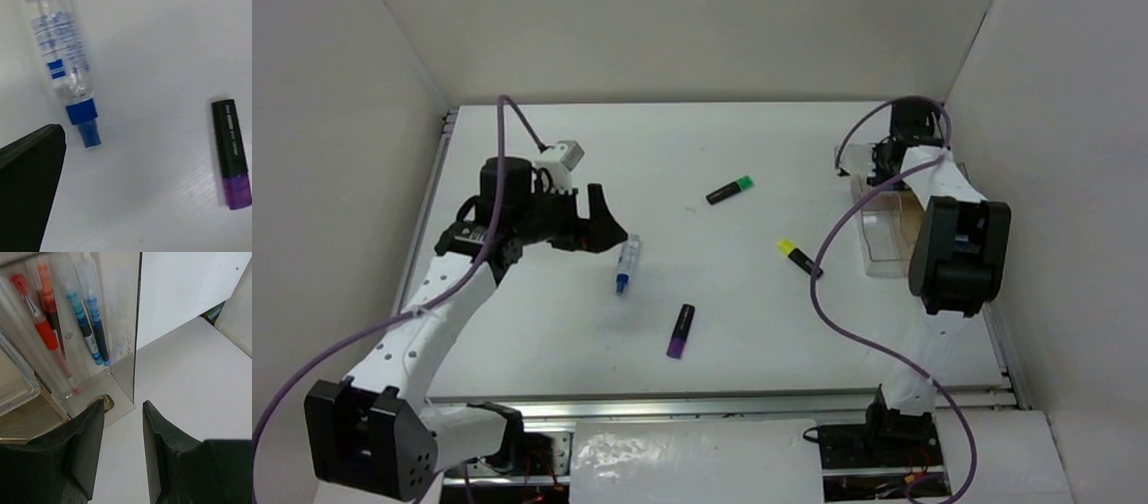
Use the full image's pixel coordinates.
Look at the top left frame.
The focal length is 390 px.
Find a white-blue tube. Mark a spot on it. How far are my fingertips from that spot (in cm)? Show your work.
Where the fingertips would meet: pixel (163, 136), depth ≈ 14.9 cm
White-blue tube: pixel (63, 55), depth ≈ 29.2 cm
Ahead = object depth - fingertip depth = 29.2 - 14.9 = 14.3 cm
Right of the fingertips ≈ -8.1 cm
Down from the fingertips ≈ -4.5 cm
Distance = √(ahead² + right² + down²) = √(14.3² + (-8.1)² + (-4.5)²) = 17.0 cm
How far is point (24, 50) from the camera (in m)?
0.306
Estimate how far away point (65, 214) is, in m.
0.316
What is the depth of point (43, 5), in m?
0.290
